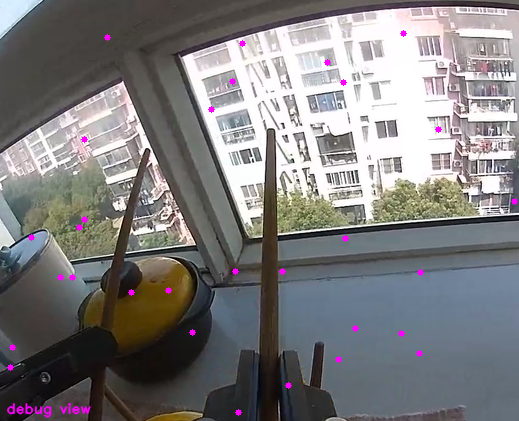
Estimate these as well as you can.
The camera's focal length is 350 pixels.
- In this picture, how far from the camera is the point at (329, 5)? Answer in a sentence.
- I'd estimate 29.9 centimeters.
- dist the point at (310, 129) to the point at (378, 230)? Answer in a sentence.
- I'd say 16.5 centimeters.
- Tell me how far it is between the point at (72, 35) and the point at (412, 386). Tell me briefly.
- About 52.2 centimeters apart.
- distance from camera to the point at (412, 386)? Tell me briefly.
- Approximately 27.0 centimeters.
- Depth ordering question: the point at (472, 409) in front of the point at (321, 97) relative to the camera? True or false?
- True
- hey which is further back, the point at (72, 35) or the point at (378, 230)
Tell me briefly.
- Probably the point at (378, 230).
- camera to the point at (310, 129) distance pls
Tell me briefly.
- Somewhere near 40.9 centimeters.
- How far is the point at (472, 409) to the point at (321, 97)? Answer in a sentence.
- My estimate is 36.1 centimeters.
